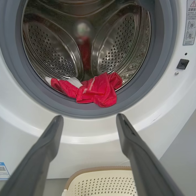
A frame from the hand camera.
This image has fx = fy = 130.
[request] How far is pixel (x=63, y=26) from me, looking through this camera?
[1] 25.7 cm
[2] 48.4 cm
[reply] [2] 48.4 cm
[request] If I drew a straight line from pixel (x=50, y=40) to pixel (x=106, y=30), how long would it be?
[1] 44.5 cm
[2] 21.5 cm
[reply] [2] 21.5 cm
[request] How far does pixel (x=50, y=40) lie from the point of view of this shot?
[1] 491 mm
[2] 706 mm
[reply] [1] 491 mm
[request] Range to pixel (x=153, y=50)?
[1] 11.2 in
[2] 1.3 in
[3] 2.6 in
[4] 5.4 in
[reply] [1] 11.2 in
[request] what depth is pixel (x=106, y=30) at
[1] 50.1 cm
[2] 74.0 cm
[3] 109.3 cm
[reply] [1] 50.1 cm
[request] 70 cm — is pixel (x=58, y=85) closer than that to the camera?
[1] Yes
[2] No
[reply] [1] Yes
